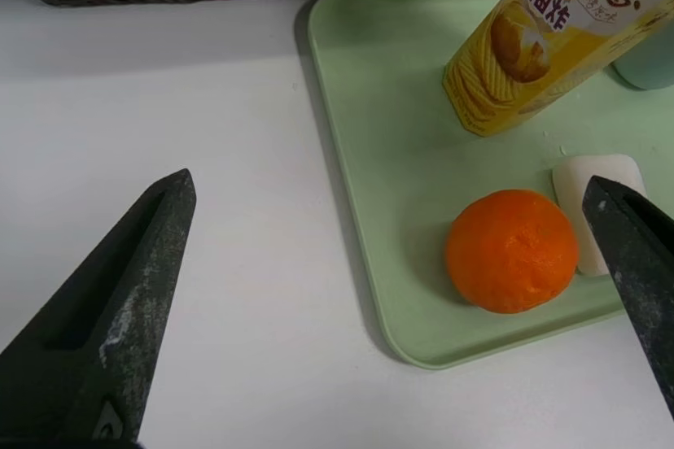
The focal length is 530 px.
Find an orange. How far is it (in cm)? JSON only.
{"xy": [512, 248], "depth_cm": 28.5}
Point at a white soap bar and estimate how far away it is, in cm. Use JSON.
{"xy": [570, 183], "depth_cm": 36.7}
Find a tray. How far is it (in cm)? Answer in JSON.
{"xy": [422, 167], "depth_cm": 36.2}
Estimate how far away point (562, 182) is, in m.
0.37
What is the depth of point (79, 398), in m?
0.07
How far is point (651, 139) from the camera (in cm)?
42.7
